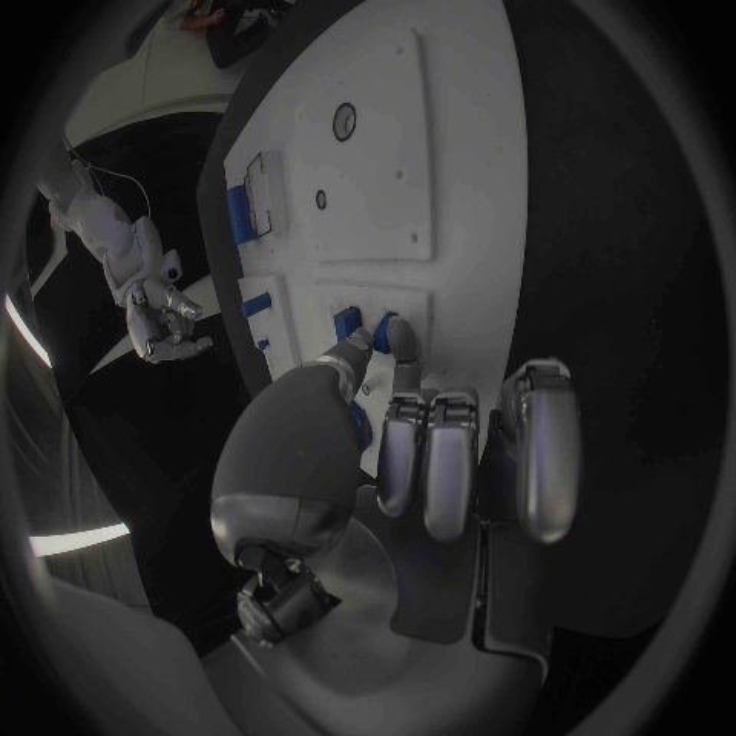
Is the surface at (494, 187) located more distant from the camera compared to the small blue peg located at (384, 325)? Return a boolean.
False
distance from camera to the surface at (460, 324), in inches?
4.9 inches.
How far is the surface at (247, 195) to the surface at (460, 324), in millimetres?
274 millimetres.
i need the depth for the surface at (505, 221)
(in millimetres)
85 millimetres.
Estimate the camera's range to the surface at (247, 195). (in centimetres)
20.4 centimetres.
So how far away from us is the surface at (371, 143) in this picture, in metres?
0.102 metres.
